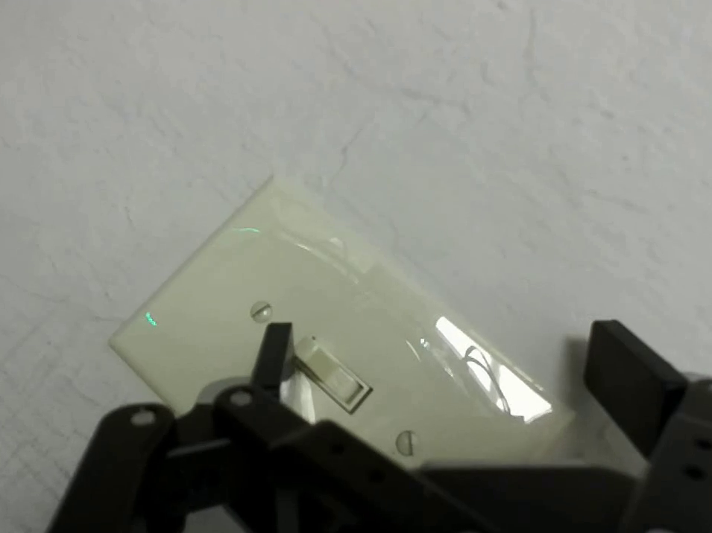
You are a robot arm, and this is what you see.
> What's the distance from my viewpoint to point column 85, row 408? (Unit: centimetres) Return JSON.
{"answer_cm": 16.7}
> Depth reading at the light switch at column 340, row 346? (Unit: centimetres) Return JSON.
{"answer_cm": 16.9}
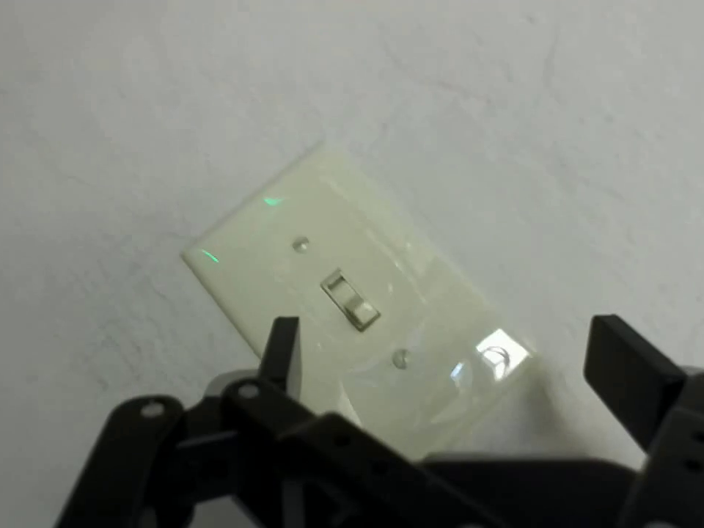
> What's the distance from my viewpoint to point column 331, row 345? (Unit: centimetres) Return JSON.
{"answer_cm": 20.1}
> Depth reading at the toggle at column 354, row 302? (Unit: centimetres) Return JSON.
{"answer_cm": 20.5}
